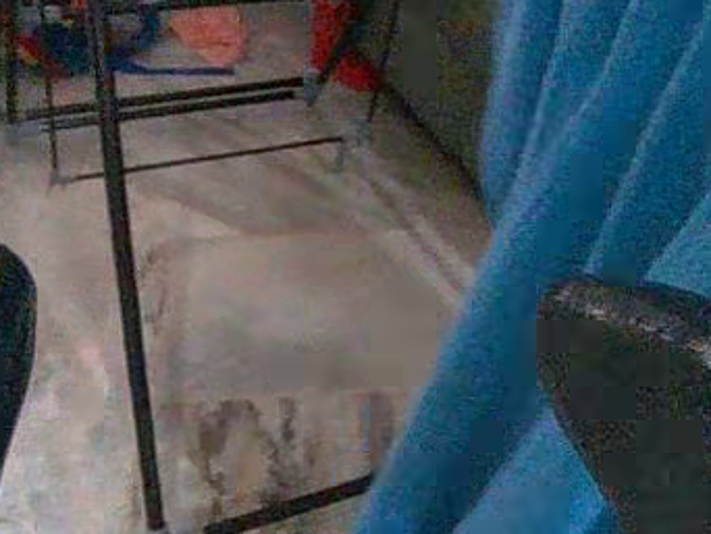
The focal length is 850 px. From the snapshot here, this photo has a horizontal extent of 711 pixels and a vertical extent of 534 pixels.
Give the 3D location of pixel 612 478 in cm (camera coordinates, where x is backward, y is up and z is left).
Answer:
(-9.3, -2.2, -2.6)

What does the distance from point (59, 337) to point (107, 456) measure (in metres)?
0.181

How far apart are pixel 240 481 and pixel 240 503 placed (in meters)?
0.028

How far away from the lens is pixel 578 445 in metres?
0.101

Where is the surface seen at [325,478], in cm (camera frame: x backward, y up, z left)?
(-91.8, -22.9, 3.5)

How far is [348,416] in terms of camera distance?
983mm

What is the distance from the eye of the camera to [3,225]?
1.118m

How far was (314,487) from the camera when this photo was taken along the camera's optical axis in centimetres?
91.0

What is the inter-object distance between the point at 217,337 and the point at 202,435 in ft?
0.474

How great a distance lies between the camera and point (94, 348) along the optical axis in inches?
38.91

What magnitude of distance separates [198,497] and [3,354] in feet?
2.727

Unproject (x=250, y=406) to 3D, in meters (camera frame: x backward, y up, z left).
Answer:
(-0.970, -0.161, 0.122)

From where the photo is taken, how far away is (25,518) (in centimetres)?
81.5

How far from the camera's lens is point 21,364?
0.306 ft

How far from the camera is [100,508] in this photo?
2.756 ft

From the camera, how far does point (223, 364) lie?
100.6 cm
